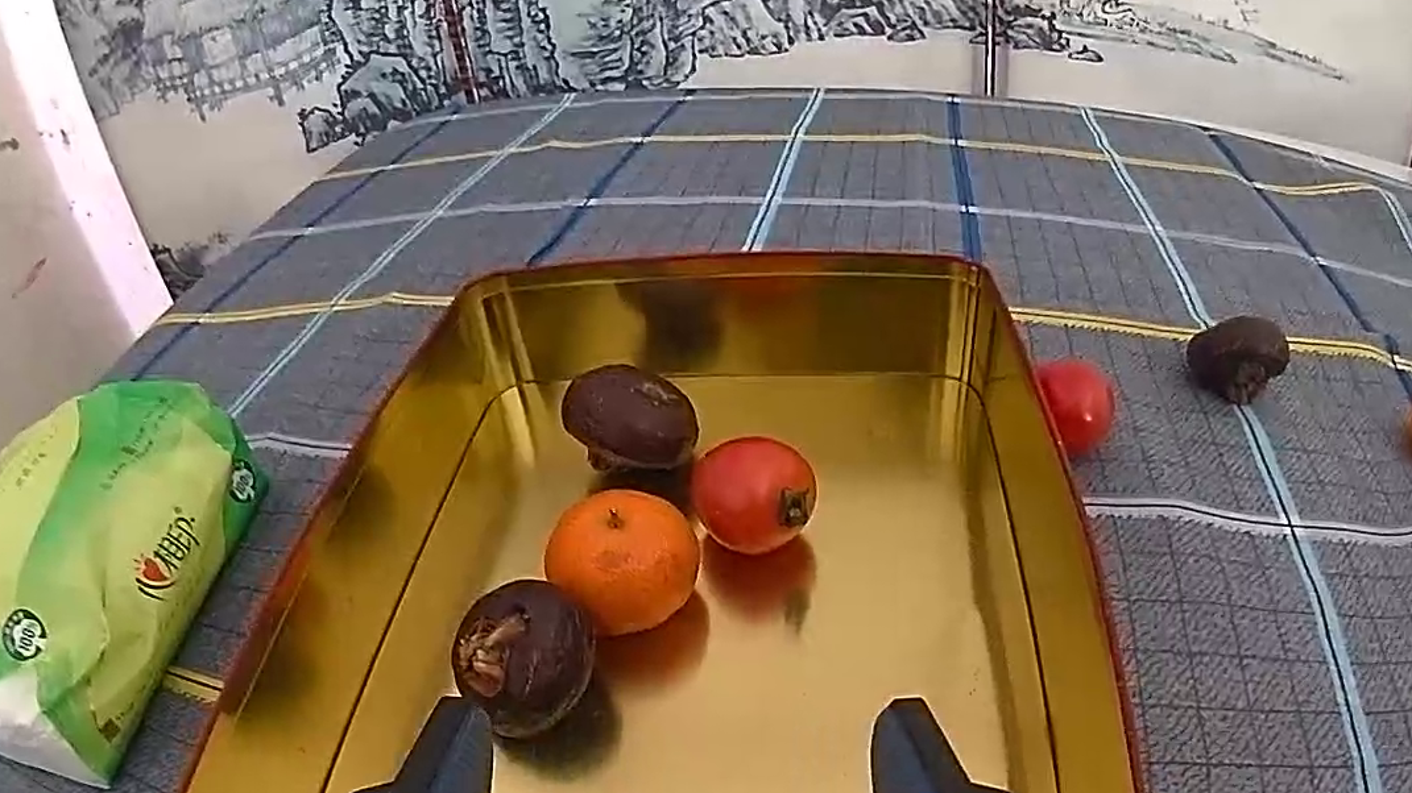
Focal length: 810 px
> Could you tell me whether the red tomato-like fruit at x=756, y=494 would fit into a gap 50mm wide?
yes
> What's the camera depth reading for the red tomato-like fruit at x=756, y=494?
206mm
